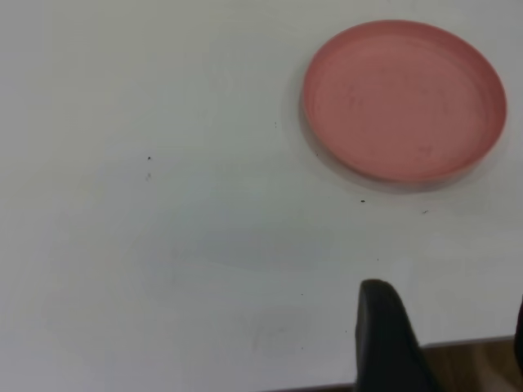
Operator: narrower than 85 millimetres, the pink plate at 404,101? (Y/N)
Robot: N
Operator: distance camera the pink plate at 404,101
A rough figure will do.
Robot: around 520 millimetres
